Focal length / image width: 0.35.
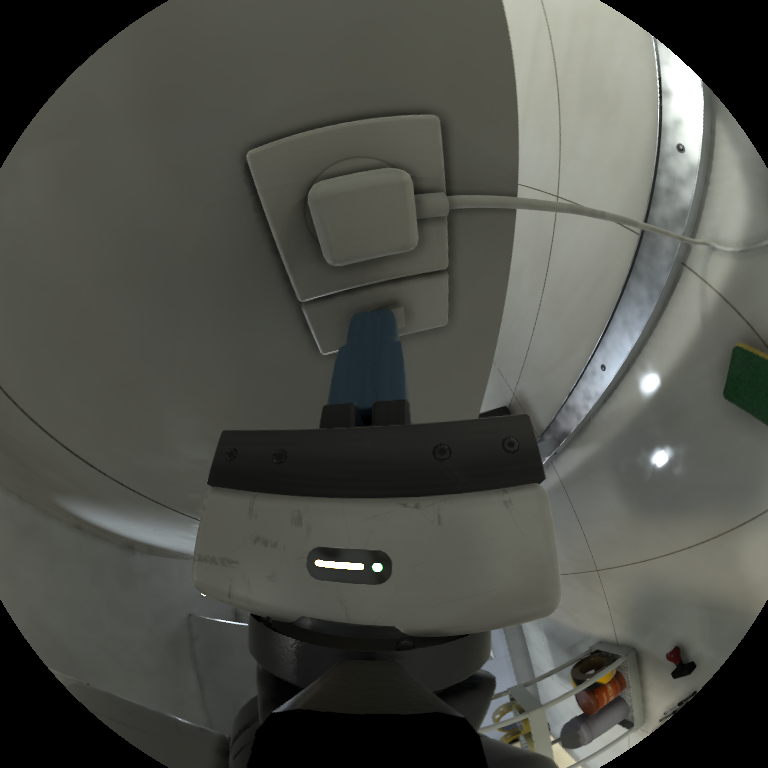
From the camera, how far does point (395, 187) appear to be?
76 mm

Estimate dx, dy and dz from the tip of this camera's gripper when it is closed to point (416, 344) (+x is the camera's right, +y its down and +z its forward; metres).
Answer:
(0.026, -0.007, 0.055)

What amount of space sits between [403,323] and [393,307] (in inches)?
0.48

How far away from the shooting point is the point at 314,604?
0.137 ft

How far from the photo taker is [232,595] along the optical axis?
42 millimetres

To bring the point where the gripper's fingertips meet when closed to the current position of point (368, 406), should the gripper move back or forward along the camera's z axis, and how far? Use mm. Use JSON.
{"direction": "back", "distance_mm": 47}

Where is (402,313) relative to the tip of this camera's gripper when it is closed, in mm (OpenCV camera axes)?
(13, -18, 14)

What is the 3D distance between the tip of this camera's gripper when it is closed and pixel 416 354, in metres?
0.068

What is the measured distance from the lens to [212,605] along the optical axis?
1959mm

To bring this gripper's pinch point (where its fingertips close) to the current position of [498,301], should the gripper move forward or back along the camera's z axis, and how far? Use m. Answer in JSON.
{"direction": "forward", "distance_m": 0.038}

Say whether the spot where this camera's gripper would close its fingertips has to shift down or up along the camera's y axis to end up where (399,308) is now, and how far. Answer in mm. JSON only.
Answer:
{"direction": "up", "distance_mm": 20}

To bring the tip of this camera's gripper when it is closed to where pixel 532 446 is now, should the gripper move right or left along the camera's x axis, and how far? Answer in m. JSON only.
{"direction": "right", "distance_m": 0.040}

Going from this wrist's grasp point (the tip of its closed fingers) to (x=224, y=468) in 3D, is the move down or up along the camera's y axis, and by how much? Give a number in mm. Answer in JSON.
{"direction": "down", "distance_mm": 46}

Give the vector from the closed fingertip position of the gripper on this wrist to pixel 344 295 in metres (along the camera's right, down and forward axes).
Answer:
(-0.018, -0.026, 0.005)

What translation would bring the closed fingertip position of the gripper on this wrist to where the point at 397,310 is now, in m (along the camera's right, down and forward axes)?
(0.010, -0.019, 0.011)

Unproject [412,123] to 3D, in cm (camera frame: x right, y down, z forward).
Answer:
(1.2, -10.8, 7.2)

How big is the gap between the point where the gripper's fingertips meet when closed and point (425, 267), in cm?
4.7

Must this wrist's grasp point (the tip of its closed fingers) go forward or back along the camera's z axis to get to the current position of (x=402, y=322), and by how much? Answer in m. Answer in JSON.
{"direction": "forward", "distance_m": 0.019}
